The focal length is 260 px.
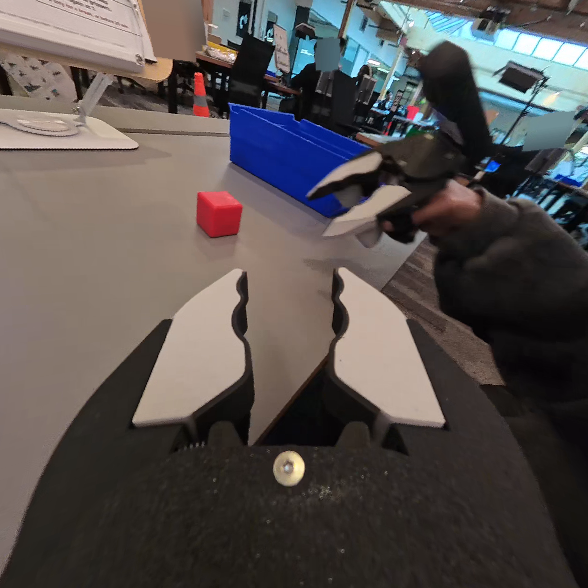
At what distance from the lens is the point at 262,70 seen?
2.63 metres

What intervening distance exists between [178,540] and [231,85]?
131.61 inches

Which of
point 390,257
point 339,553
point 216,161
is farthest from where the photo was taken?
point 216,161

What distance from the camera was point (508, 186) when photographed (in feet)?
10.24

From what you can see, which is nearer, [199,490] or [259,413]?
[199,490]

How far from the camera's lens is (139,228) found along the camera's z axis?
29.1cm

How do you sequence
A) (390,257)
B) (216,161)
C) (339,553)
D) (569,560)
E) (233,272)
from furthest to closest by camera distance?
(216,161) > (390,257) > (569,560) > (233,272) > (339,553)

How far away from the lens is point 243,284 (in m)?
0.12

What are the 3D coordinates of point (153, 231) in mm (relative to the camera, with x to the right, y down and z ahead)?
(-162, -73, 294)

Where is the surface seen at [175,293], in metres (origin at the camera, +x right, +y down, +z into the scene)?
(-0.109, -0.002, 0.235)

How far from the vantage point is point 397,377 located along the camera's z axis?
7.2cm

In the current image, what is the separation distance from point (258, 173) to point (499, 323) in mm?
473

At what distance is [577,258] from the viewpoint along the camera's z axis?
26.0 cm

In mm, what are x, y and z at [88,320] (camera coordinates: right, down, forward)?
(-154, 19, 191)

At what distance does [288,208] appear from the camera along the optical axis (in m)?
0.45

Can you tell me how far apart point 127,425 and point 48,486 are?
15mm

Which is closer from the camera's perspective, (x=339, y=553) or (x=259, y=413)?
(x=339, y=553)

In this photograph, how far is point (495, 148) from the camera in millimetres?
248

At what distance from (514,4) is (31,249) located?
8135 millimetres

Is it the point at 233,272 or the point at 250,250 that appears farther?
the point at 250,250

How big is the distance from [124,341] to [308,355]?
0.471 ft

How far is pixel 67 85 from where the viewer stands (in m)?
1.73

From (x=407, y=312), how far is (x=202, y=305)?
5.454 feet
